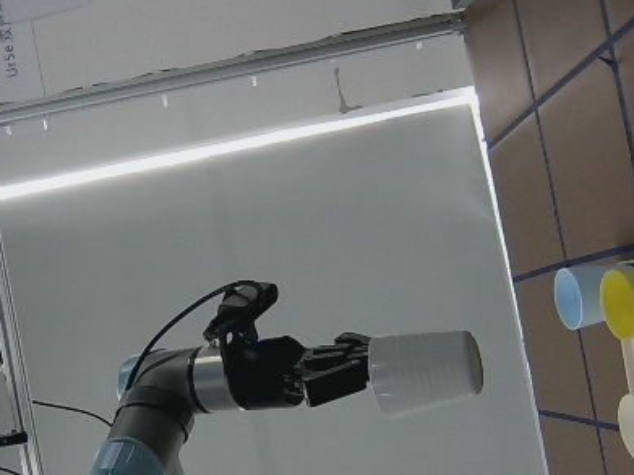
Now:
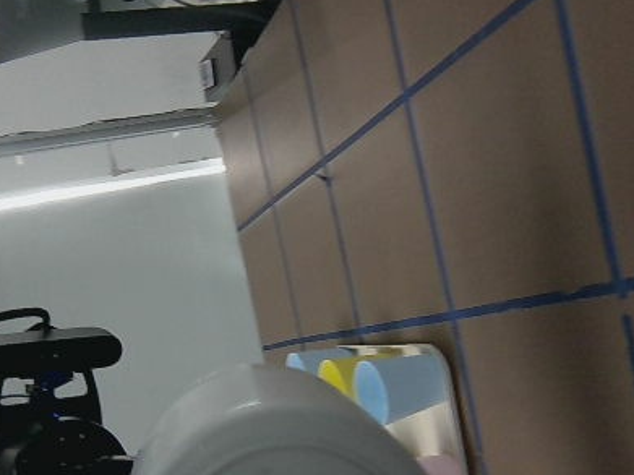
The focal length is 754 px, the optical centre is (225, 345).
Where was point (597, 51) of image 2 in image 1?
out of view
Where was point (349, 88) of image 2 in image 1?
out of view
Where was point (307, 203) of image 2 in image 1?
[581, 100]
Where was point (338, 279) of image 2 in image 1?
[621, 184]
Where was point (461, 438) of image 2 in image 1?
out of view
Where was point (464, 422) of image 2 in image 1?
out of view
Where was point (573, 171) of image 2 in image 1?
out of view
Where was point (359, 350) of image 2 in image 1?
out of view
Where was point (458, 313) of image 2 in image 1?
out of view
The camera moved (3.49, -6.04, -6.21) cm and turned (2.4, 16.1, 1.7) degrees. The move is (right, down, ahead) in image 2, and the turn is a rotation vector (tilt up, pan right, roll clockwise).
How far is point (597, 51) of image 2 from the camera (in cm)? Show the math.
Same point in image 1: out of view, so can't triangulate
Depth ≈ 51.8 cm
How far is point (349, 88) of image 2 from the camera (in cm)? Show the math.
Same point in image 1: out of view, so can't triangulate
Depth ≈ 83.3 cm
